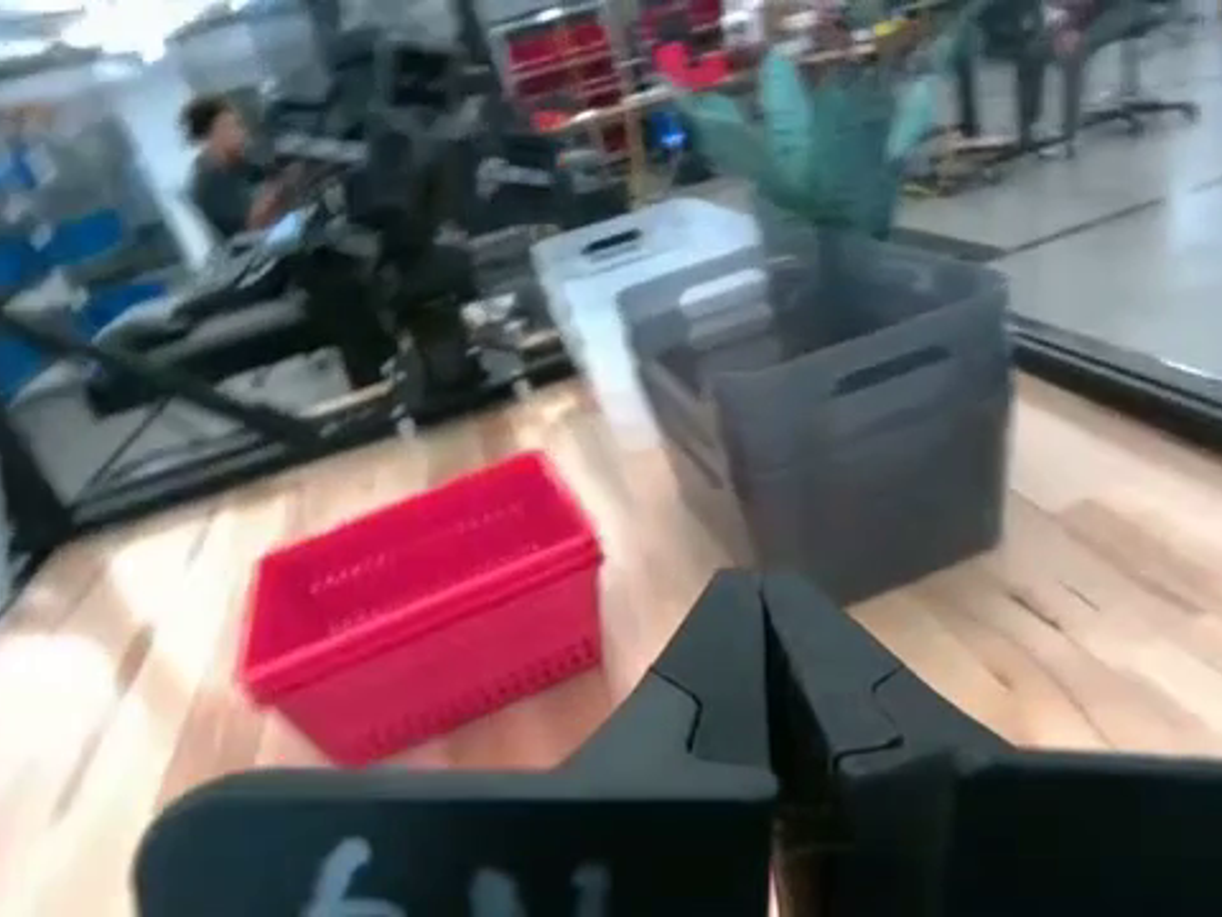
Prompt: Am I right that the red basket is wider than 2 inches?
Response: yes

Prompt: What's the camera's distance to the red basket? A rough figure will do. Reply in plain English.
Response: About 13 inches.

